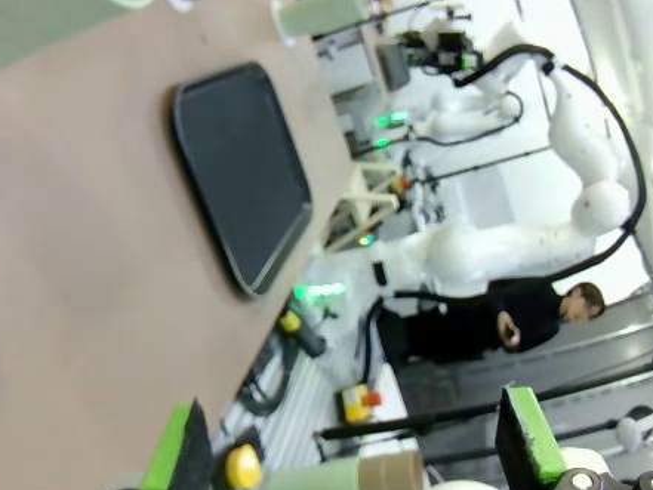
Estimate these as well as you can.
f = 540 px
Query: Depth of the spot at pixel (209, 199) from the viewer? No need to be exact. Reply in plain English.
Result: It's 58 cm away.
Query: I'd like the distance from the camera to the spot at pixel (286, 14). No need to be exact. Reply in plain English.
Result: 97 cm or so.
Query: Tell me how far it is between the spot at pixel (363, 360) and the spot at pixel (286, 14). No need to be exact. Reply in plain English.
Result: Around 84 cm, point to point.
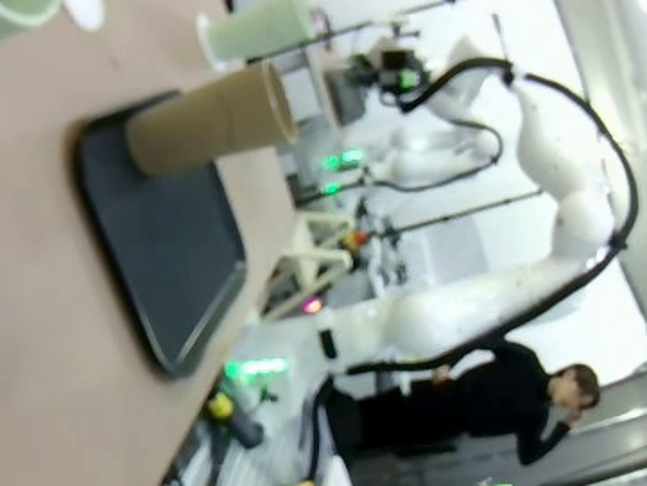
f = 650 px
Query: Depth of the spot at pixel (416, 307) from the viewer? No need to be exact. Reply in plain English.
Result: It's 110 cm away.
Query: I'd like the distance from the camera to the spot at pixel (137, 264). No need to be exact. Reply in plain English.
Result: 59 cm or so.
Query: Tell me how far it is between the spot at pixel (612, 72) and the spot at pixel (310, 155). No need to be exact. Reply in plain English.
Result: Around 211 cm, point to point.
